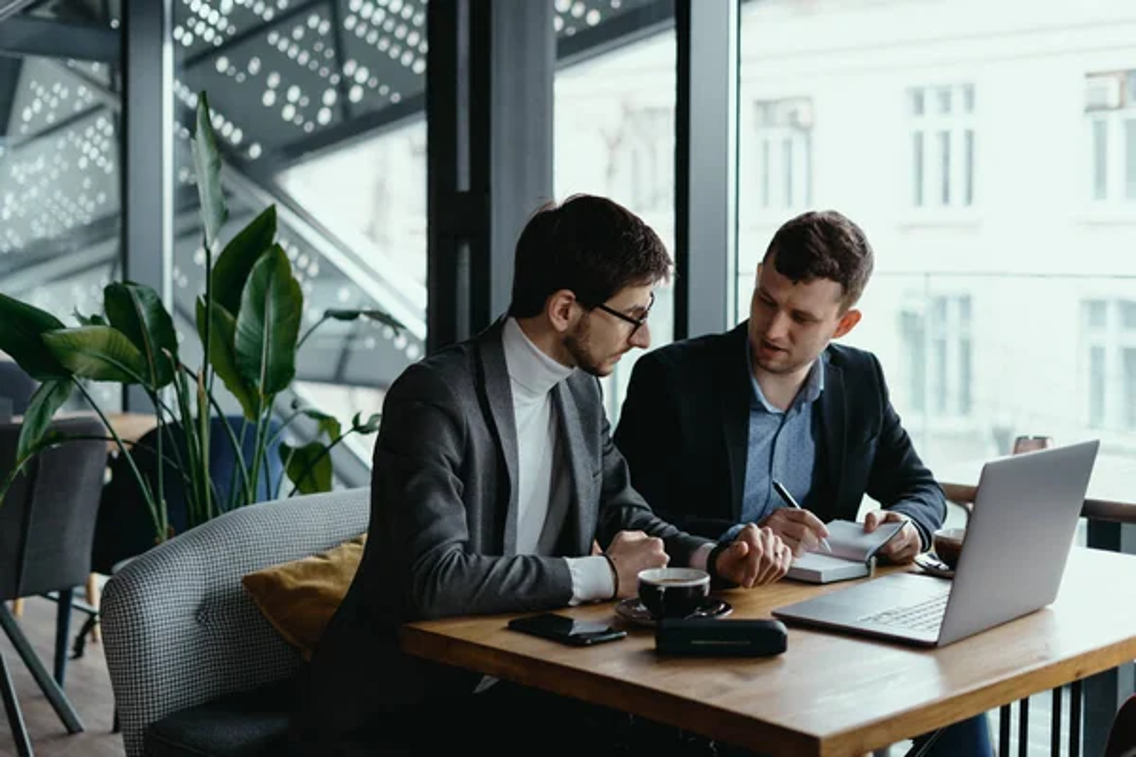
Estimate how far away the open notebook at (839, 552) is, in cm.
217.6
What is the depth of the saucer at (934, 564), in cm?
217.5
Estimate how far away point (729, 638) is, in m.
1.681
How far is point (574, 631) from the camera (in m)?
1.776
